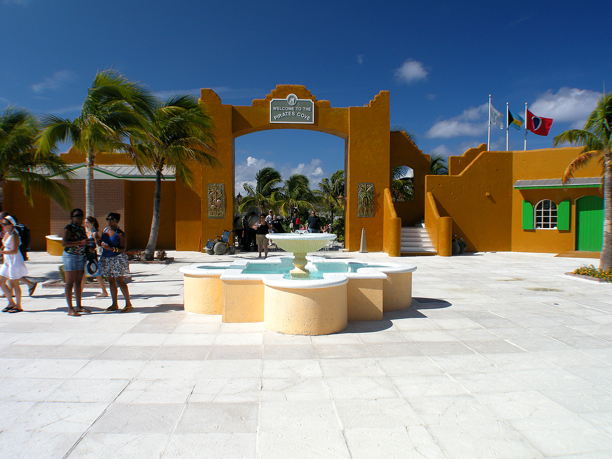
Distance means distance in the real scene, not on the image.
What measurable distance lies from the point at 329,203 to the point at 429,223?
10.0m

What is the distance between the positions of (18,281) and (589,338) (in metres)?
8.83

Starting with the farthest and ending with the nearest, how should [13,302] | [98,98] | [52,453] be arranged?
[98,98]
[13,302]
[52,453]

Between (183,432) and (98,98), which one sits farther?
(98,98)

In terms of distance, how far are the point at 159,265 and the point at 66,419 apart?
9999mm

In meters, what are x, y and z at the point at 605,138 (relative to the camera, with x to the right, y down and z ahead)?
(7.99, -2.43, 9.85)

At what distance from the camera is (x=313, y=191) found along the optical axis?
26.0 metres

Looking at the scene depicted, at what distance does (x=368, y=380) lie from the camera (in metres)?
3.70

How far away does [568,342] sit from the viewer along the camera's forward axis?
15.9 feet

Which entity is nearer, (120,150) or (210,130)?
(120,150)

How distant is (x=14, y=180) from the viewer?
669 inches

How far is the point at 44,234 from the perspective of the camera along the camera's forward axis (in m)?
16.9

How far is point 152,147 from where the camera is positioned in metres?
12.6

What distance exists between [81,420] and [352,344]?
9.66 ft

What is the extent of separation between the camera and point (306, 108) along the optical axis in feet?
53.5

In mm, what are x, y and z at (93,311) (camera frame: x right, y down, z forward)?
(-3659, 1407, 6375)

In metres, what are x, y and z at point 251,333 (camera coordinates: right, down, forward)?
(-0.76, 1.44, 5.11)

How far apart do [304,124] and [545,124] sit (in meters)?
11.5

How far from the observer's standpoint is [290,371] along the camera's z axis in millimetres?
3881

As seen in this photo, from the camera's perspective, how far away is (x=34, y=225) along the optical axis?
16.9 m

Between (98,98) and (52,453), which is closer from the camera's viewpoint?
(52,453)

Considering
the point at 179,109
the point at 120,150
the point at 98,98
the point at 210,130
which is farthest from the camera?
the point at 210,130

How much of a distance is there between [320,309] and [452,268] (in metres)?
8.01
